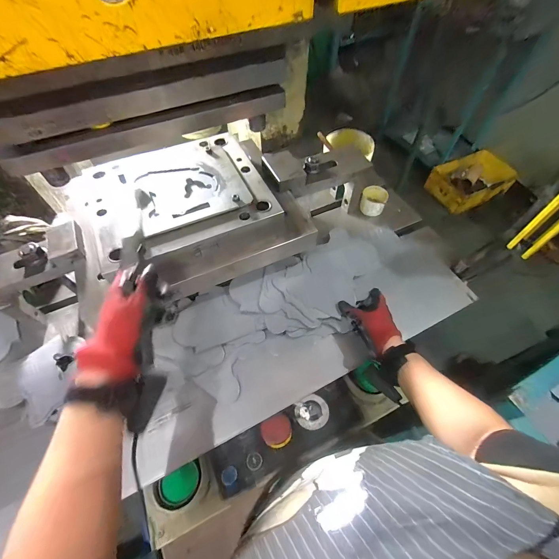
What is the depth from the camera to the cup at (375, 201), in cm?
78.3
